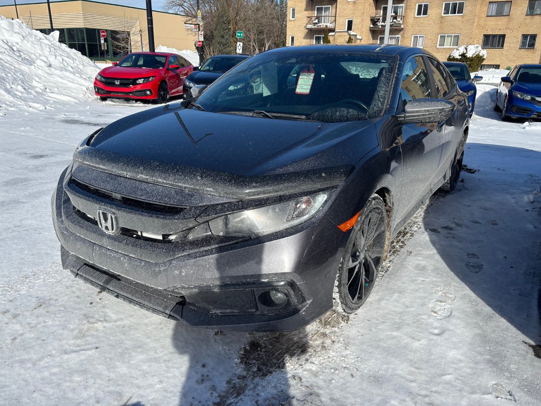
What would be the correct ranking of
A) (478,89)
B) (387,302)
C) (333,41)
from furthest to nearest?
(333,41) > (478,89) > (387,302)

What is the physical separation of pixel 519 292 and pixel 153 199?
8.42 ft

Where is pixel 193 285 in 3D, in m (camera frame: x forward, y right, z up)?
(2.03, -0.36, -0.39)

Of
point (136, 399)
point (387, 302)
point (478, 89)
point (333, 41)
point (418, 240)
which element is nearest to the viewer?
point (136, 399)

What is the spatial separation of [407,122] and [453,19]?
135 feet

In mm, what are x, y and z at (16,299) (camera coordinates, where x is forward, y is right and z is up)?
(2689, -1590, -603)

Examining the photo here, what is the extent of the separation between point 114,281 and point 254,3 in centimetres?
5360

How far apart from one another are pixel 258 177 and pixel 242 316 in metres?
0.67

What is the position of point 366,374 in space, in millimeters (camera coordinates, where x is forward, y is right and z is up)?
(2199, 490, -876)

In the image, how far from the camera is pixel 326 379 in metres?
2.16

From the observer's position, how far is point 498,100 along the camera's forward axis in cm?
1335

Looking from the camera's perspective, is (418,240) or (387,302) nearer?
(387,302)

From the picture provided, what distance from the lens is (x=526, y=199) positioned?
193 inches

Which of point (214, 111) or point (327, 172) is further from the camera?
point (214, 111)

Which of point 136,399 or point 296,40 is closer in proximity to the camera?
point 136,399

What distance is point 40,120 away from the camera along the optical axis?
9.14 m

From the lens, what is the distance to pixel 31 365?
2189mm

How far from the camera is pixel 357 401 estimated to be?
2.03m

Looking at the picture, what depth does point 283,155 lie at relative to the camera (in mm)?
2244

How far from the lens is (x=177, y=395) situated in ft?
6.68

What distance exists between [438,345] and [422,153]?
152 cm

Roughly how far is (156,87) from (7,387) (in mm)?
11252

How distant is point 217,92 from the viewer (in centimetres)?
353
